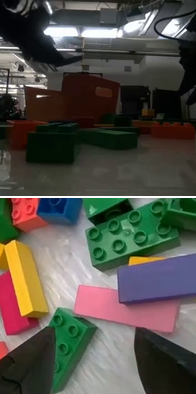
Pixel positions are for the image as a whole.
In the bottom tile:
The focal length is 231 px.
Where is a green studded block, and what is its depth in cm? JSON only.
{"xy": [70, 343], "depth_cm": 17.8}
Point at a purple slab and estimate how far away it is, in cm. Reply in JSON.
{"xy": [188, 274], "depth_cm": 13.5}
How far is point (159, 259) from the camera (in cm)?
16.0
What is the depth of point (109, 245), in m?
0.17
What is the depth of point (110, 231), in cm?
16.8
